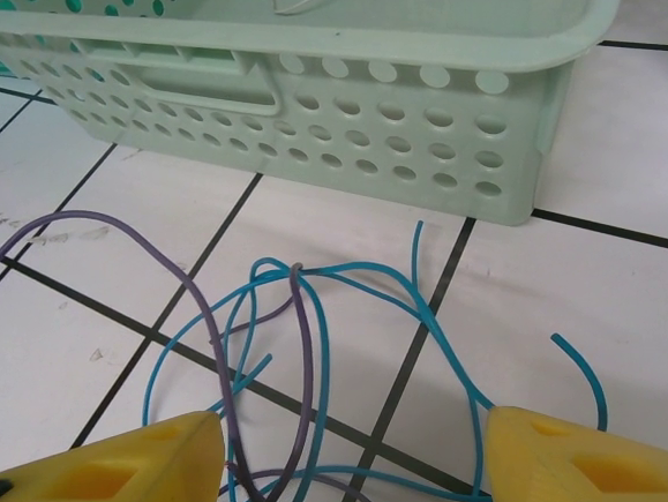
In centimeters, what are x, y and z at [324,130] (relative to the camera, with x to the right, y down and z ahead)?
(-0.3, -4.2, 16.1)

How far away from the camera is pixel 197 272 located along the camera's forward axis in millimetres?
194

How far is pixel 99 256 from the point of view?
213mm

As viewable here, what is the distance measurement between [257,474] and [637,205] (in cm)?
16.0

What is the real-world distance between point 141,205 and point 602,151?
205mm

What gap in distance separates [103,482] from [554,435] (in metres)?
0.074

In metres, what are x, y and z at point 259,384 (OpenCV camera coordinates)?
(-0.026, 0.047, 0.160)

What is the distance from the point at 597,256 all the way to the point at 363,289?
0.268 feet

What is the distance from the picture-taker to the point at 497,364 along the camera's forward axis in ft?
0.470

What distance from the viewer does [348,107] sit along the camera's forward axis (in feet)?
0.474

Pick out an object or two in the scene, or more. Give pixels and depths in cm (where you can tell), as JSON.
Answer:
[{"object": "pale green basket", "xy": [436, 99], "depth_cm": 12.5}, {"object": "looped blue cable", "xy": [436, 331]}]

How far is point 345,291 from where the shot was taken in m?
0.171

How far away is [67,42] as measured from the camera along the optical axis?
6.87 inches

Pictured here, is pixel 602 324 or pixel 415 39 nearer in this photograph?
pixel 415 39

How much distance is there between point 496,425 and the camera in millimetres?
85

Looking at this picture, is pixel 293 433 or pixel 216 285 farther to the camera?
pixel 216 285

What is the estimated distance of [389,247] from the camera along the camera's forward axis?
177 mm

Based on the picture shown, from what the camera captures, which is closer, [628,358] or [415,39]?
[415,39]
